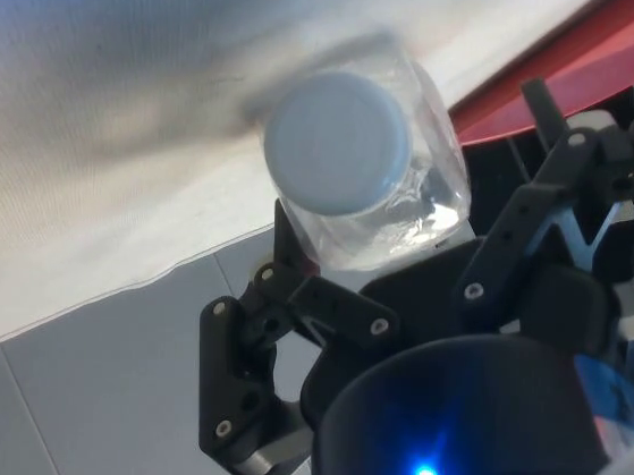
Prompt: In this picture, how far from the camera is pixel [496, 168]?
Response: Looks like 2.175 meters.

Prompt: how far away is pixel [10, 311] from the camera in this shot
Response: Pixel [10, 311] sits about 0.466 meters away.

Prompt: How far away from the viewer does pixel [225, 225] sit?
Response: It's roughly 0.506 meters from the lens.

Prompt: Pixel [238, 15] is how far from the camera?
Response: The camera is 0.145 meters from pixel [238, 15].

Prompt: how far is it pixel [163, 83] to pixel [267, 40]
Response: Somewhere around 0.027 meters.

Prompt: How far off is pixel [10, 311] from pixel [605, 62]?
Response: The distance is about 0.465 meters.

